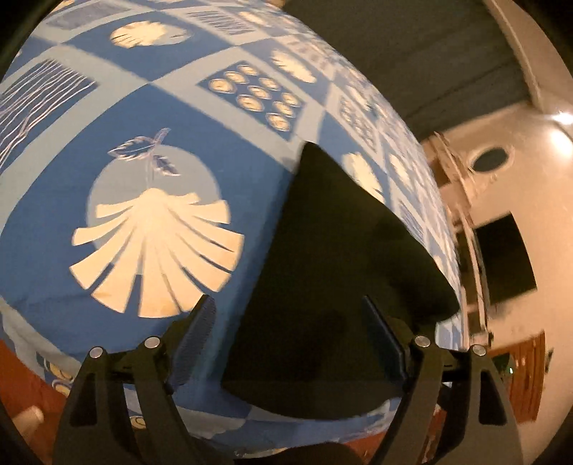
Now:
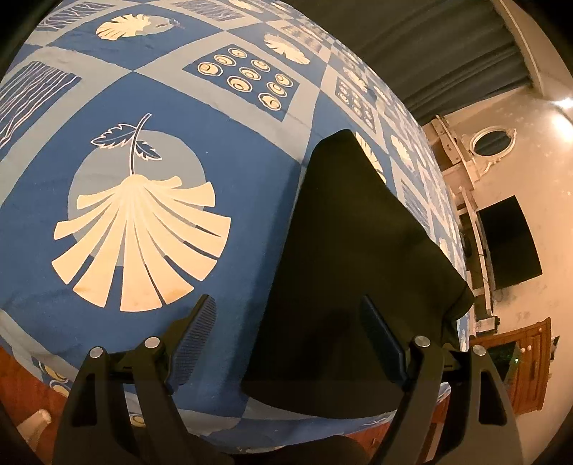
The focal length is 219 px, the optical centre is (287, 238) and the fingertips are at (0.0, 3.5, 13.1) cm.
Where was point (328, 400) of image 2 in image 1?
[324, 401]
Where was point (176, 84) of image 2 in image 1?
[190, 100]
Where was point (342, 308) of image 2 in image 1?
[337, 310]
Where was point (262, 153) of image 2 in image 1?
[270, 173]
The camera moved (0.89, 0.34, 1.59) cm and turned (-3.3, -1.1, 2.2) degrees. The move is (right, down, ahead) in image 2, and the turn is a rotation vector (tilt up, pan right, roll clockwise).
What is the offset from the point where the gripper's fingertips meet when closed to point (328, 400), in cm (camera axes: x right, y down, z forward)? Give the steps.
In image 1: (324, 401)
Lens distortion: too large to triangulate
Depth ≈ 12.4 cm
Right of the camera ≈ 2.9 cm
Down from the camera ≈ 11.6 cm
Offset = (right, down, depth) − fingertips = (2.9, 11.6, 12.4) − (0.0, 3.5, 13.1) = (2.9, 8.1, -0.7) cm
Between the fingers? no
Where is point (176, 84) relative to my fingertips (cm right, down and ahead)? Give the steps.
In image 1: (190, 100)
Lens distortion: too large to triangulate
Depth ≈ 16.4 cm
Right of the camera ≈ -11.6 cm
Down from the camera ≈ -16.0 cm
Offset = (right, down, depth) − fingertips = (-11.6, -16.0, 16.4) − (0.0, 3.5, 13.1) = (-11.6, -19.5, 3.3) cm
Between the fingers? no
